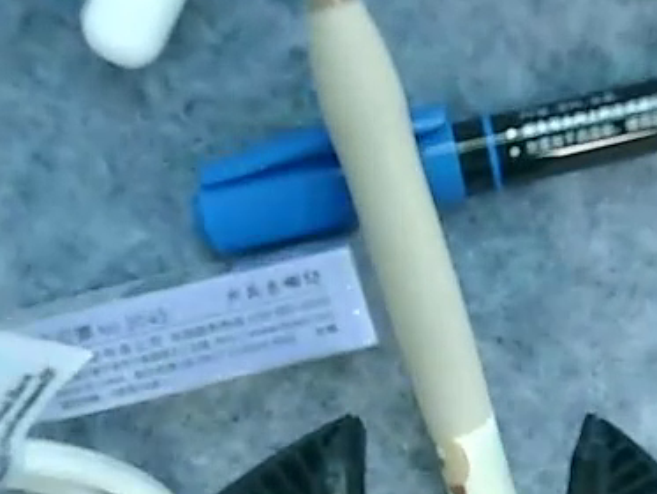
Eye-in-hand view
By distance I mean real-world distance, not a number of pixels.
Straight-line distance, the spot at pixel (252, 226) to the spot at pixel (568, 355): 56mm.
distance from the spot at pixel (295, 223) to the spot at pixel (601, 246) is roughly 49mm
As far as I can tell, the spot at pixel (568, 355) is 128mm from the camera.
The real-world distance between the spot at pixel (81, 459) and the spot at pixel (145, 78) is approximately 61mm.
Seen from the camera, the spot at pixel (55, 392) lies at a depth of 122mm.
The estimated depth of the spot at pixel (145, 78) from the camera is 127mm.
